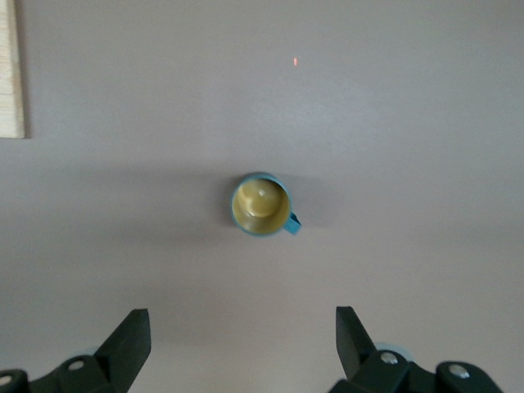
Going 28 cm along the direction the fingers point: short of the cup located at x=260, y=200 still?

Yes

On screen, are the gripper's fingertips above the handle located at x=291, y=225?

No

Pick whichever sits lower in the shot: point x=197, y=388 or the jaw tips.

Point x=197, y=388

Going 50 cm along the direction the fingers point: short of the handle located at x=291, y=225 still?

No

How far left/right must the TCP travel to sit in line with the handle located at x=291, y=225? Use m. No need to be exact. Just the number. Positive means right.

+0.06

